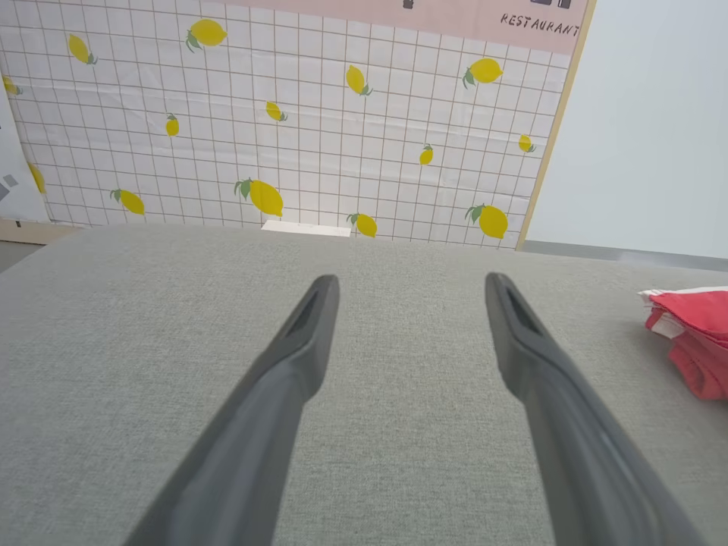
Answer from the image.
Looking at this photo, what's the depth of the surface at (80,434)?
about 21.8 centimeters
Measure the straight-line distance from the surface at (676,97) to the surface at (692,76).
about 6.4 centimeters
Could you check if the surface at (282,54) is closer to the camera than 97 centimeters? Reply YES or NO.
YES
